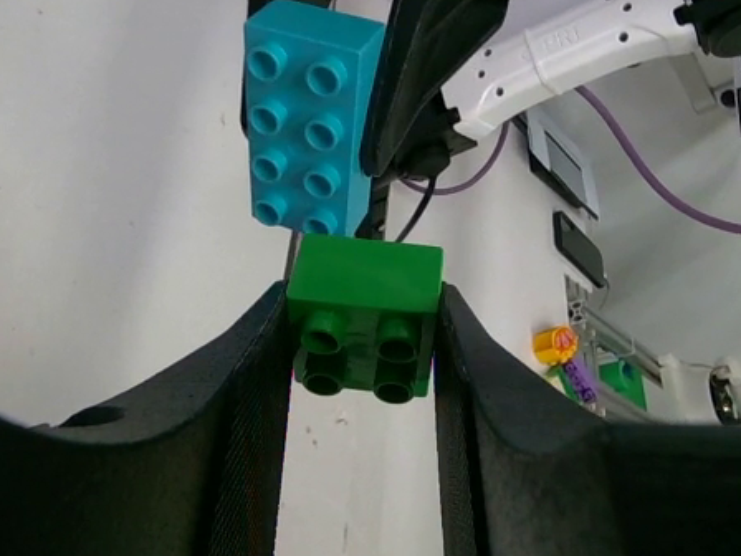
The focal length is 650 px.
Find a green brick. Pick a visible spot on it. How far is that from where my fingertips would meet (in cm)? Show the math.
Where the fingertips would meet: pixel (365, 294), depth ~ 14.9 cm
Green brick: pixel (363, 297), depth ~ 12.9 cm
Forward = object depth - fingertip depth = 12.9 - 14.9 = -2.0 cm
Right of the fingertips ~ 0.0 cm
Down from the fingertips ~ -0.2 cm
Straight-line distance = sqrt(forward**2 + right**2 + down**2) = sqrt((-2.0)**2 + 0.0**2 + (-0.2)**2) = 2.0 cm
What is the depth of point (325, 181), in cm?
17.5
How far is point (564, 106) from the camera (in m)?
1.151
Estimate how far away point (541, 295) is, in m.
0.909
